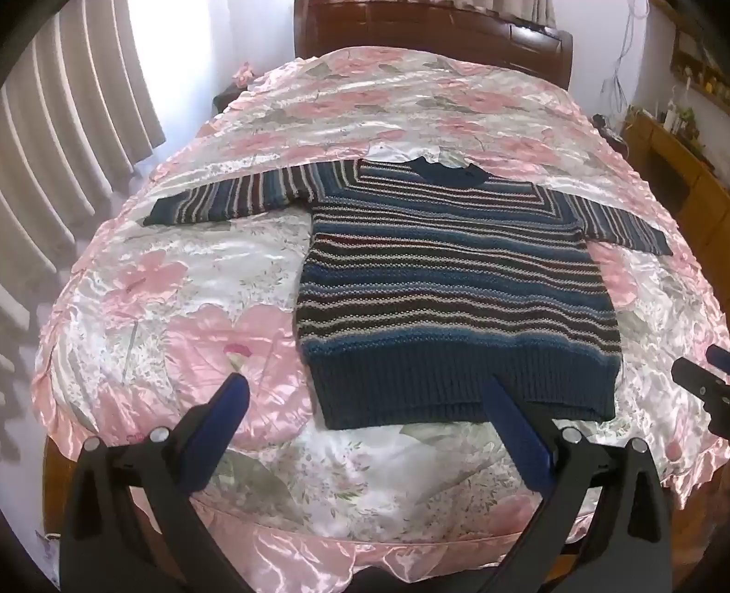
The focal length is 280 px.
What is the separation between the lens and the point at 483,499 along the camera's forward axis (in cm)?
22.7

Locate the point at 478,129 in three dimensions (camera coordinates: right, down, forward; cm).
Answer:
(36.7, -54.6, 75.7)

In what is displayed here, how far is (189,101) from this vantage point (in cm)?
109.7

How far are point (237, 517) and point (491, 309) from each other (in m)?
0.41

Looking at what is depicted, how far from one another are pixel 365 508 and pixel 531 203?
24.78 inches

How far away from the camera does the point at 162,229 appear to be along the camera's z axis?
0.45 meters

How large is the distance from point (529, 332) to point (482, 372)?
98 mm

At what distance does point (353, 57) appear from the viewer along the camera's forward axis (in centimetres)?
105.5

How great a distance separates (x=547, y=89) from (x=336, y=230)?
1.58 meters

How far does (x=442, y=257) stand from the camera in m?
0.42

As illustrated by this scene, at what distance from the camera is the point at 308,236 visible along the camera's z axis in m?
0.45

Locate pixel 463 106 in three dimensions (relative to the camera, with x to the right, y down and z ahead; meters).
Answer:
(0.370, -0.718, 0.853)

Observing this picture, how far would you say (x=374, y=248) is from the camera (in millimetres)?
423

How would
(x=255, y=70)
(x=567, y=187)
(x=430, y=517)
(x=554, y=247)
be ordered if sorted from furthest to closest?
(x=255, y=70)
(x=567, y=187)
(x=554, y=247)
(x=430, y=517)

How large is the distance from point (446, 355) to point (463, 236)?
0.763ft

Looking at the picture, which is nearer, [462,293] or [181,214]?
[462,293]

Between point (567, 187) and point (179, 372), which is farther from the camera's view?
point (567, 187)

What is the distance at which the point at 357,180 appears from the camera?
54.8 centimetres

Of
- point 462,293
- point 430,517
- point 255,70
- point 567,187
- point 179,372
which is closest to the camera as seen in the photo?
point 430,517

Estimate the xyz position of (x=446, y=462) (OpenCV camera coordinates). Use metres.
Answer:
(0.085, 0.173, 0.251)

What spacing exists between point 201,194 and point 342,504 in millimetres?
612

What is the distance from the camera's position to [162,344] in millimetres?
305

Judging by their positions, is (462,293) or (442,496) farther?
(462,293)
